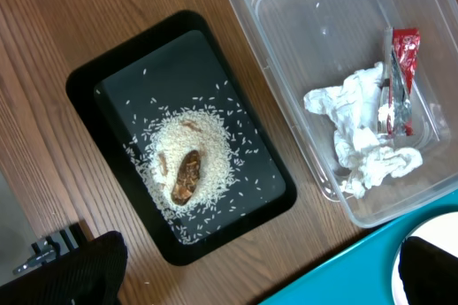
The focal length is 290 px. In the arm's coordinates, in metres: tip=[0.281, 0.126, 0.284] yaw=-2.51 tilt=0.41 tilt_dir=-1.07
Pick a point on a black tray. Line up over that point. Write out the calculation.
Black tray: pixel (173, 51)
Where the gripper would land: (251, 161)
Error right in the picture ≈ -0.101 m
Error up in the picture ≈ 0.142 m
Picture right, in the arm's axes = (cos(yaw), sin(yaw)) = (cos(-2.51), sin(-2.51)) = (-0.807, -0.590)
Picture up, in the arm's axes = (-sin(yaw), cos(yaw)) = (0.590, -0.807)
Move = error right × picture right + error up × picture up = -0.101 × (-0.807, -0.590) + 0.142 × (0.590, -0.807) = (0.165, -0.055) m
Goal = tip + move = (0.281, 0.126) + (0.165, -0.055) = (0.446, 0.071) m
Distance to move = √(0.165² + (-0.055)²) = 0.174 m
Already lined up (within 0.02 m)? 0.174 ≥ 0.02, so no
